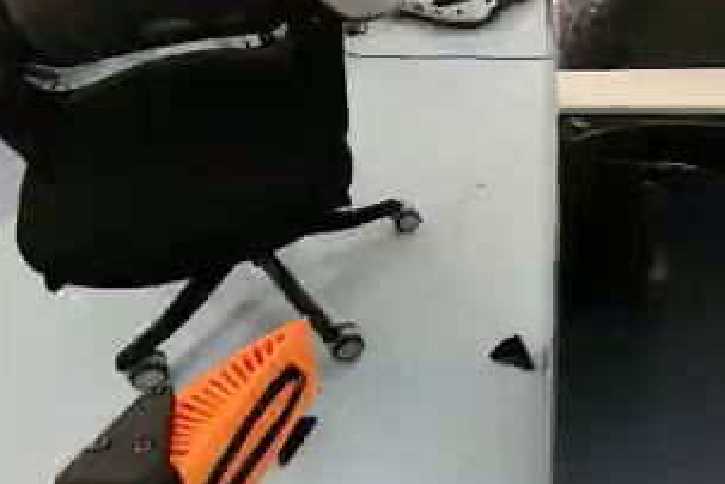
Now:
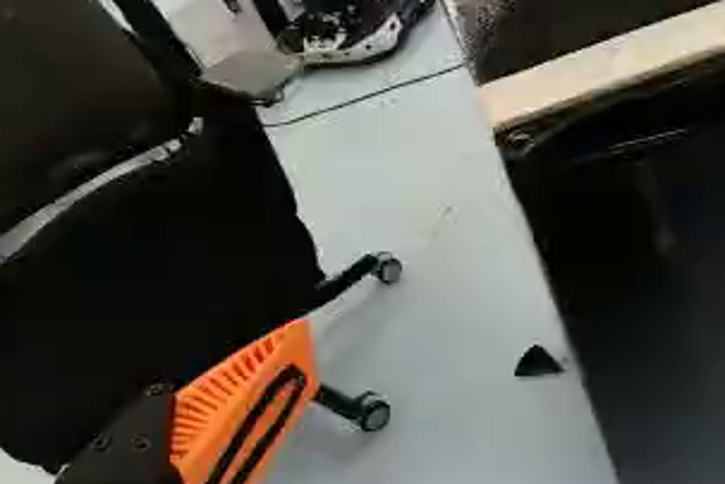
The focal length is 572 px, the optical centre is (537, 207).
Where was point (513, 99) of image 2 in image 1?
[584, 91]
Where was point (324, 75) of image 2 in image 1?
[411, 23]
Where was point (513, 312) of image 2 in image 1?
[505, 299]
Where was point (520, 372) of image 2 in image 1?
[494, 355]
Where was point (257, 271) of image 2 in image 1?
[293, 175]
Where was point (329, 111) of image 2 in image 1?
[404, 58]
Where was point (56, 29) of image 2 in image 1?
out of view
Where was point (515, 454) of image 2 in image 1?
[464, 430]
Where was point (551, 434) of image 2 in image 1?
[503, 425]
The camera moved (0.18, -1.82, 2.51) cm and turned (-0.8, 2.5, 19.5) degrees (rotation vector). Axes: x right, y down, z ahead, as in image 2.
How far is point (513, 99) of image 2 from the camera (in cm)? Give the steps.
In image 1: (584, 91)
Lens distortion: small
Without the rotation = (584, 91) rotated by (0.8, -2.5, -19.5) degrees = (517, 78)
Parallax in y = 78 - 99 = -21 px
Pixels from centre = 78 - 207 = -129 px
Depth = (focal length * move down - pixels from centre * move ahead) / parallax = (572 * (-1.82) - (-129) * 2.51) / (-21) = (-1041.04 - (-323.79)) / (-21) = -717.25 / (-21) = 34.2 cm
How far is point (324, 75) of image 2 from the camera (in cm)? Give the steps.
In image 1: (411, 23)
Lens distortion: small
Without the rotation = (411, 23) rotated by (0.8, -2.5, -19.5) degrees = (328, 70)
Parallax in y = 70 - 75 = -5 px, too small to triangulate
Depth by eye ≈ 234.8 cm
